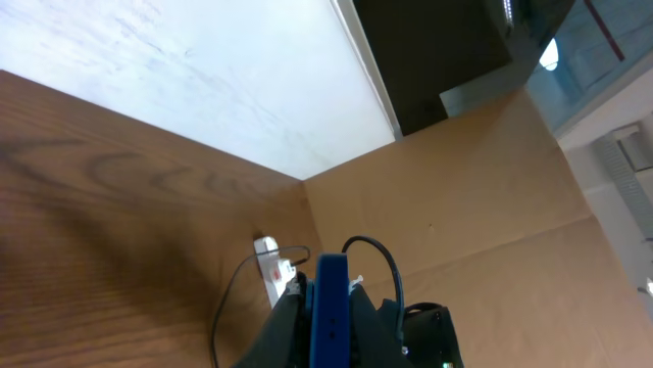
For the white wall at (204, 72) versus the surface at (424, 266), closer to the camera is the white wall at (204, 72).
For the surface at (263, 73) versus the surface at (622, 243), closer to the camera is the surface at (263, 73).
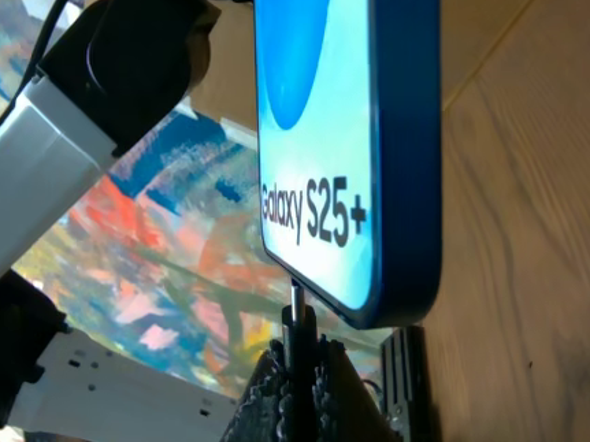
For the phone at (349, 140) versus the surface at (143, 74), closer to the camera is the phone at (349, 140).
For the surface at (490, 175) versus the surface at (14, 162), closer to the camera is the surface at (14, 162).
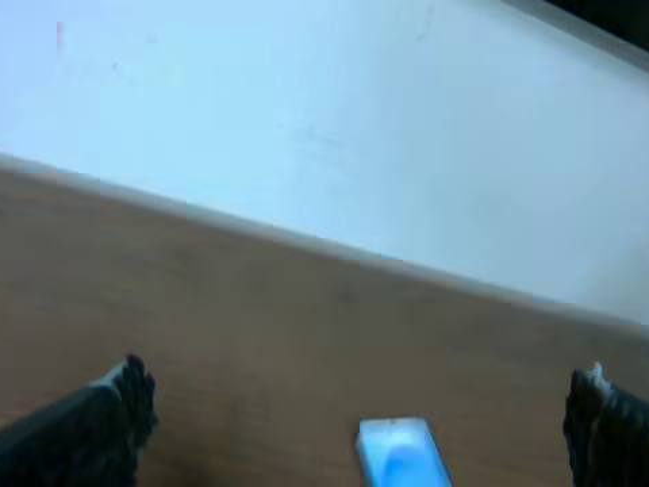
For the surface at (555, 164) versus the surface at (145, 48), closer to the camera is the surface at (145, 48).
